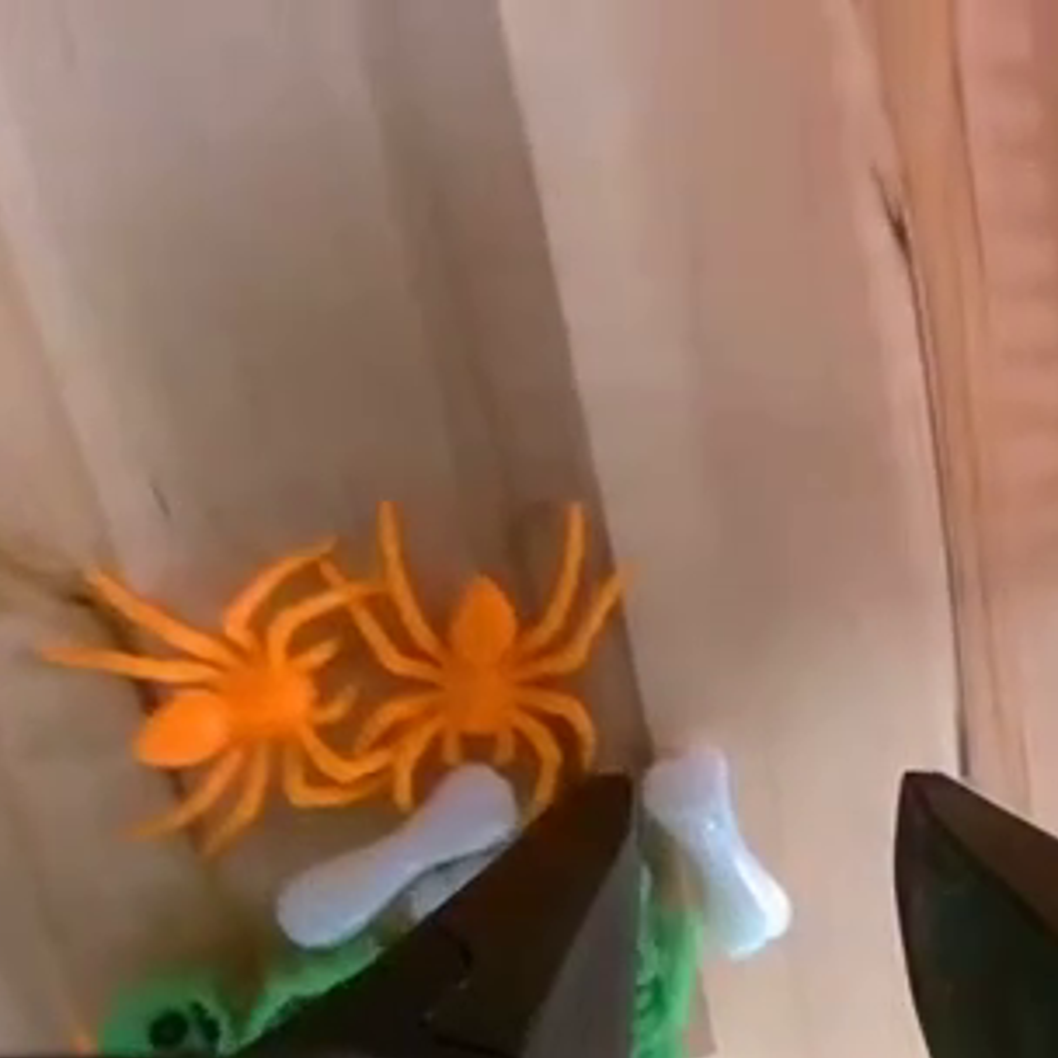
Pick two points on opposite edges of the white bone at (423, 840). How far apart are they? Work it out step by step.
Actual size ≈ 2.5 cm
Edge pixels: (282, 929), (506, 788)
Size in pixels = √((506 - 282)² + (929 - 788)²) = 265 px
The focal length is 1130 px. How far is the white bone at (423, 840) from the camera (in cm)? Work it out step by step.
Depth = focal length × actual size / size in pixels = 1130 × 2.5 / 265 = 10.7 cm
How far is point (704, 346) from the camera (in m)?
0.107
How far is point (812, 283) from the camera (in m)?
0.108
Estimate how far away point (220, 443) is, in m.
0.098
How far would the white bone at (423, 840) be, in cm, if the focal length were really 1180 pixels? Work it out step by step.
Depth = focal length × actual size / size in pixels = 1180 × 2.5 / 265 = 11.1 cm
